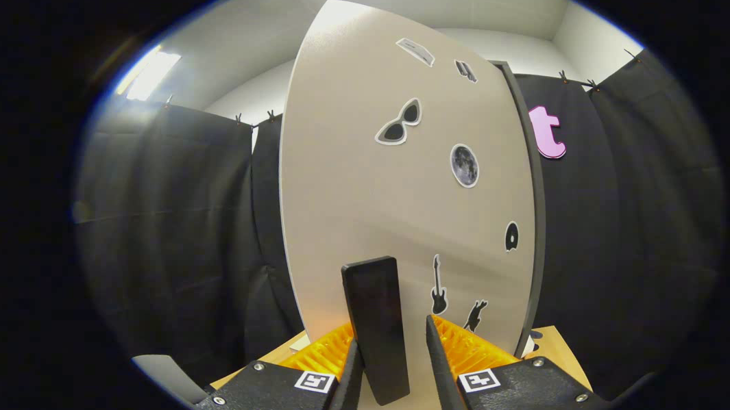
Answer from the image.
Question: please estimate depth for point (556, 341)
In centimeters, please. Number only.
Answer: 44.9

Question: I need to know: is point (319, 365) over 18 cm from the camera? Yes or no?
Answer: no

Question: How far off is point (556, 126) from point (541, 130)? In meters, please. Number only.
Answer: 0.086

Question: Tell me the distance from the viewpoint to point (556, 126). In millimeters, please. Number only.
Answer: 633

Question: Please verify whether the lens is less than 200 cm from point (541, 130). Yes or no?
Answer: yes

